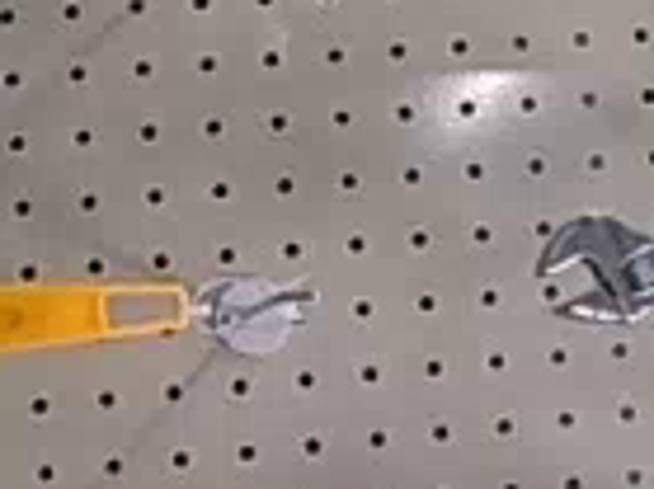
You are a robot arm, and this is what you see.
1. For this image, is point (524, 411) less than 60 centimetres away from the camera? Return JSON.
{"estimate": true}
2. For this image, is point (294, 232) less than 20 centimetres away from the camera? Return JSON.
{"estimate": false}
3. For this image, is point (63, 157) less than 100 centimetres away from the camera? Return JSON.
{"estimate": true}
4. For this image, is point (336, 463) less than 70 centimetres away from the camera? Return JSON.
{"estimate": true}
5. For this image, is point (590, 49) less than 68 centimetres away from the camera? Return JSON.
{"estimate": true}
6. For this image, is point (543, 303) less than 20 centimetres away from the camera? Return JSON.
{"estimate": false}
